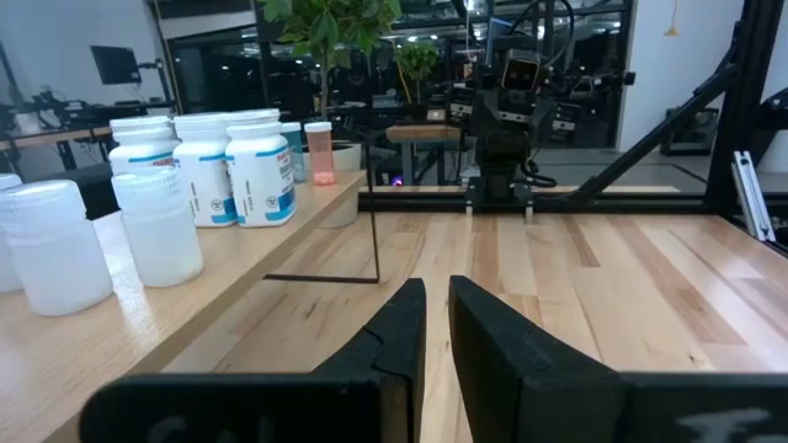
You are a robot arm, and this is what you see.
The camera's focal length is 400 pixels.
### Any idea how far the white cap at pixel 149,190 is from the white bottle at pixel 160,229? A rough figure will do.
0.02m.

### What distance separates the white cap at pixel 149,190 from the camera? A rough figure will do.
0.20m.

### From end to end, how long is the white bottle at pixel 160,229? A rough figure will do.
0.07m.

